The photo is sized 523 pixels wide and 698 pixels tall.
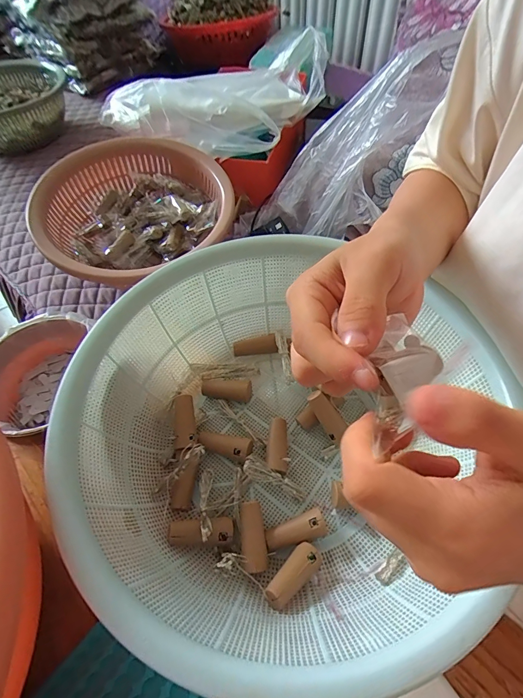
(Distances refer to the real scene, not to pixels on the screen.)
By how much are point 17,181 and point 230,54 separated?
692mm

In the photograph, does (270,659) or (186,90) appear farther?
(186,90)

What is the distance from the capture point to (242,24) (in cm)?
98.4

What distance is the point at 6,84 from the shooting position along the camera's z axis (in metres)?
0.816

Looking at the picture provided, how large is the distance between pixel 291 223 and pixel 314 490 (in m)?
0.480

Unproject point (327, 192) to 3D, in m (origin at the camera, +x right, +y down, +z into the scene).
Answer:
(0.092, -0.219, 0.504)

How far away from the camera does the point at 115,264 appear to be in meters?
0.535

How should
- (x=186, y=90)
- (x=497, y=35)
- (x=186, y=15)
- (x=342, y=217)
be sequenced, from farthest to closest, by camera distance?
(x=186, y=15) → (x=186, y=90) → (x=342, y=217) → (x=497, y=35)

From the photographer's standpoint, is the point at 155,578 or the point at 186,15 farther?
the point at 186,15

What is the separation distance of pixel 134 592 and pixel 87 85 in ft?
3.946

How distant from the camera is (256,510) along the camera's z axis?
11.68 inches

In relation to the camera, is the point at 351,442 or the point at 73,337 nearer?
the point at 351,442

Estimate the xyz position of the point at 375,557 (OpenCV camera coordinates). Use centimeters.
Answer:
(9.0, 16.6, 28.7)

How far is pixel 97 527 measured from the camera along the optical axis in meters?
0.235

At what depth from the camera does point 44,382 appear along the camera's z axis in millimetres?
357

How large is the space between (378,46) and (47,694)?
1.449 meters

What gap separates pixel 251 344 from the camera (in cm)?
39.1

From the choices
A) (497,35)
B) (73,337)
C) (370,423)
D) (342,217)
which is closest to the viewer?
(370,423)

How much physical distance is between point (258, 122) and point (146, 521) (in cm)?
64.0

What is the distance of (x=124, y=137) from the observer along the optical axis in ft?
1.931

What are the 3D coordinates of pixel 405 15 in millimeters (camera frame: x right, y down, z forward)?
(268, -619, 672)

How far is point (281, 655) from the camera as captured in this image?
19.9 cm

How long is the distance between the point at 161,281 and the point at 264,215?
0.350m
